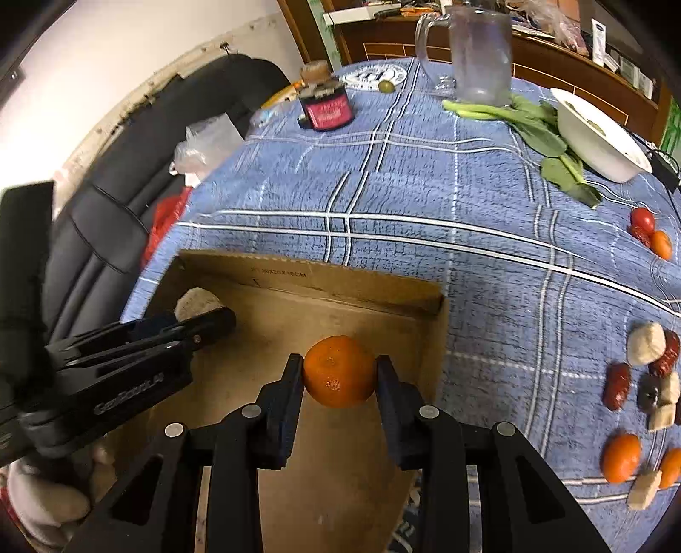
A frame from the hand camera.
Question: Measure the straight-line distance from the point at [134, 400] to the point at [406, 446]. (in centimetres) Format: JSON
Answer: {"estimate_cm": 9.1}

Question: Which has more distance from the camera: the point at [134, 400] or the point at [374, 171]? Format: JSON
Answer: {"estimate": "point at [374, 171]"}

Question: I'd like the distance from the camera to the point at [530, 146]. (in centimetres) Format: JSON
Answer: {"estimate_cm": 19.0}

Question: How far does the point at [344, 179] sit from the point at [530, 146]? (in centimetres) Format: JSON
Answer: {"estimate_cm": 21.4}

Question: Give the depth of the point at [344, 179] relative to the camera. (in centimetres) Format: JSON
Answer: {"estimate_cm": 19.3}

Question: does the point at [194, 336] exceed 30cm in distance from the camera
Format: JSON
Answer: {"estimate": false}

